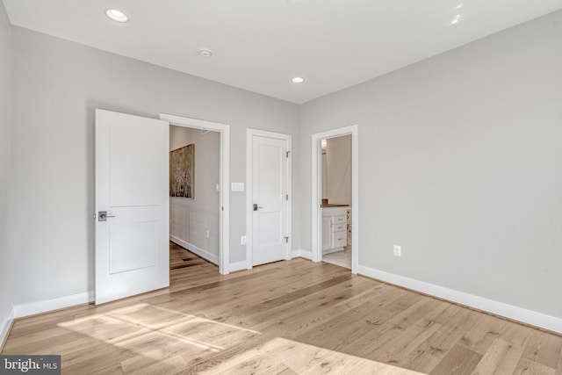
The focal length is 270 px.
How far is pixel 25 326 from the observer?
2318 mm

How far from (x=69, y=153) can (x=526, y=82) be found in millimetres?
4369

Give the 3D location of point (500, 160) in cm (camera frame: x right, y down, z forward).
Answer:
(207, -26, 252)

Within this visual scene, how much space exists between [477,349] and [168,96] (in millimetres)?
3917

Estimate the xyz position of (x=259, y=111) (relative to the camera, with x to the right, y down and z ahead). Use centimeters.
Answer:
(-33, -117, 416)

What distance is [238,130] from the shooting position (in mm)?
3930

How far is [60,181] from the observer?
2.65 m

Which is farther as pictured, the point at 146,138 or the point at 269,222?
the point at 269,222

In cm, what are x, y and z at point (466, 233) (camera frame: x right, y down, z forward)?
(190, 47, 274)

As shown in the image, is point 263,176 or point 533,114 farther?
point 263,176

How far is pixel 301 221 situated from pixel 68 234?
10.5ft

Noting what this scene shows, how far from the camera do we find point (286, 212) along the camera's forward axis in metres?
4.51

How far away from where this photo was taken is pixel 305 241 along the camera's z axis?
15.2ft

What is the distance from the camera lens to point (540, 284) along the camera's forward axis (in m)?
2.31

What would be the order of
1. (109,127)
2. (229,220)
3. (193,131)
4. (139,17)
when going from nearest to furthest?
(139,17) → (109,127) → (229,220) → (193,131)

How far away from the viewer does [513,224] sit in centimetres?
245

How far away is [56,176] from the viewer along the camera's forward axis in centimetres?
263

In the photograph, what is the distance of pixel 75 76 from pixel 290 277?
11.0 ft

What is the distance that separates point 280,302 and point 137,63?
3.12m

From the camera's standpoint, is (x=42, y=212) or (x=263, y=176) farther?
(x=263, y=176)

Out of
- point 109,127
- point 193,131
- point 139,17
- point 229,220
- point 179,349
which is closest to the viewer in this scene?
point 179,349

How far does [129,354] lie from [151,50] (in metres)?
2.86

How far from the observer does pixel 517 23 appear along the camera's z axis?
2.41m
